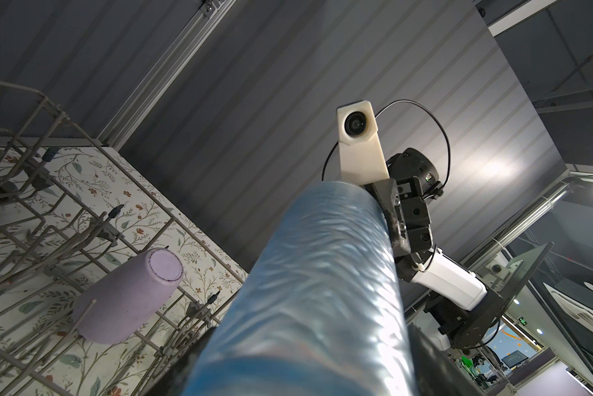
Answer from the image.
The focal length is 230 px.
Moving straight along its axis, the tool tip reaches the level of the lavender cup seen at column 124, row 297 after 5 in.
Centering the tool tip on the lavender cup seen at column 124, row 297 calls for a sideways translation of 8 in to the left.
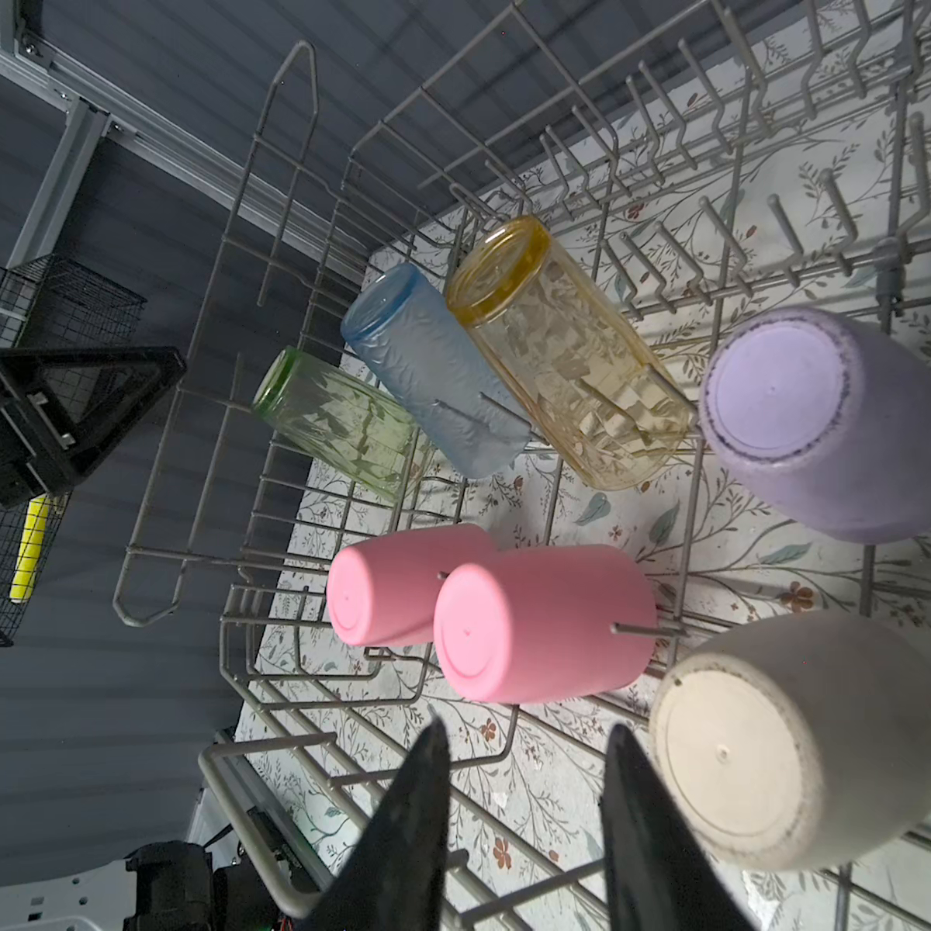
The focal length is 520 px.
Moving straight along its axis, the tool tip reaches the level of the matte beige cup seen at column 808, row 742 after 1 in.
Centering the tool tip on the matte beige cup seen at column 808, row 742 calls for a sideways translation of 3 in to the right.
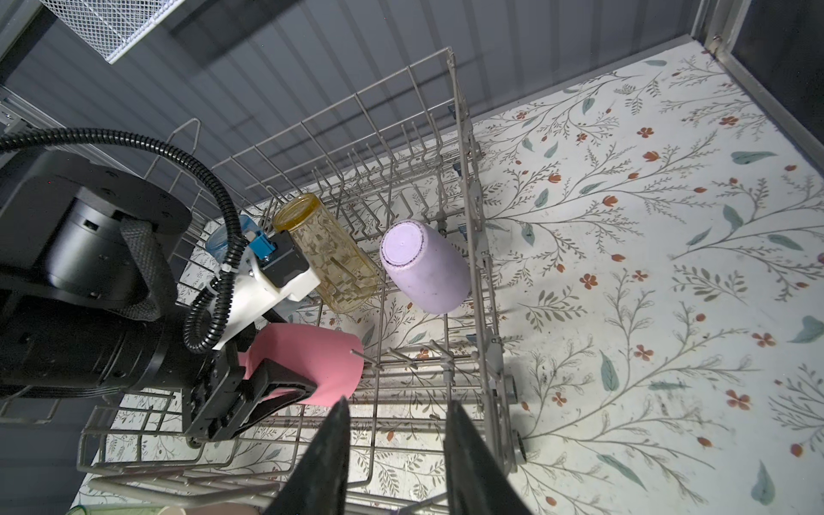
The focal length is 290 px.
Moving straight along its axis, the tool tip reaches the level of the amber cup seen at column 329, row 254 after 10 in.
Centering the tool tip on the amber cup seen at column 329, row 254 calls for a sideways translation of 3 in to the left.
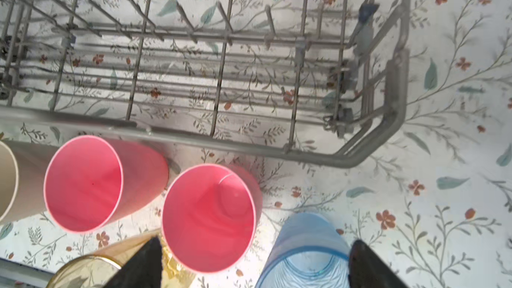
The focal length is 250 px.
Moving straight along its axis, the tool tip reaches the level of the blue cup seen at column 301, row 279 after 4 in.
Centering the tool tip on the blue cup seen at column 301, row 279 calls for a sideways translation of 2 in to the right.
